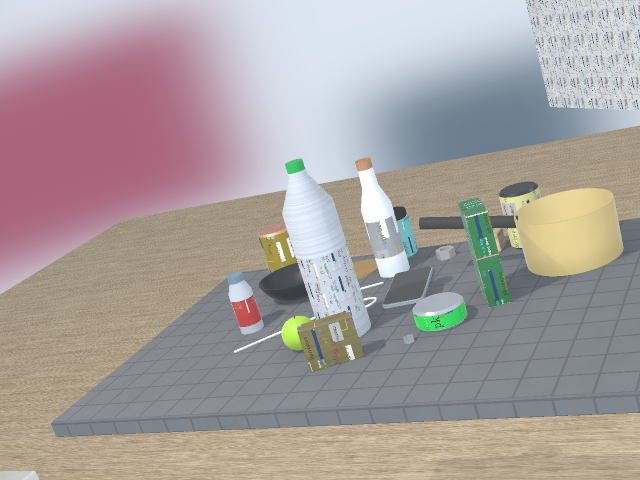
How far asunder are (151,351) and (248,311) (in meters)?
0.225

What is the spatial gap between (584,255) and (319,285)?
44.0 centimetres

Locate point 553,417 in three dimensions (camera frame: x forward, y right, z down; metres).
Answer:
(2.989, 0.728, 0.554)

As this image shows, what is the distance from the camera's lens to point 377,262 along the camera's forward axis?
1.857m

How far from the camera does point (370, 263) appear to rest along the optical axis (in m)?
1.952

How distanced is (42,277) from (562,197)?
5.690 meters

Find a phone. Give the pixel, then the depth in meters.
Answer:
(408, 287), 1.743 meters

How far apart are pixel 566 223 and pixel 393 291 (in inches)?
13.60

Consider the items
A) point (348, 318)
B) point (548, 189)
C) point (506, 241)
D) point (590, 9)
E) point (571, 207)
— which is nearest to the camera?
point (348, 318)

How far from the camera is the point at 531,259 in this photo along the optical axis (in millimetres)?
1639

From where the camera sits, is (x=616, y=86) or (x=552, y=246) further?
(x=616, y=86)

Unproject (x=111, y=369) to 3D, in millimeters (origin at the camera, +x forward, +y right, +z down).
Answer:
(4600, -1001, 622)

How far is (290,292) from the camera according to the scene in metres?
1.836

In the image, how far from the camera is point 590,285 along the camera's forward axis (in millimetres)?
1531

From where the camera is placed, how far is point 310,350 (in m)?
1.521

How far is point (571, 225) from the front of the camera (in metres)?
1.565

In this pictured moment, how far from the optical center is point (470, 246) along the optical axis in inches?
63.00

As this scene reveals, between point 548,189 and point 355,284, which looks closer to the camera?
point 355,284
